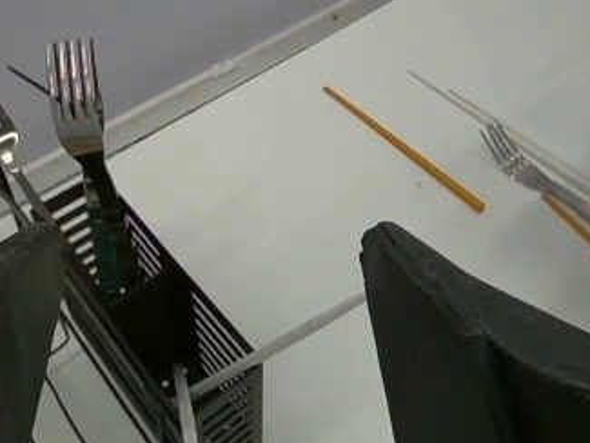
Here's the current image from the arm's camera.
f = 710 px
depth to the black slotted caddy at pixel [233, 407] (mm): 353
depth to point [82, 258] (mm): 421
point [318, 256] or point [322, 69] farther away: point [322, 69]
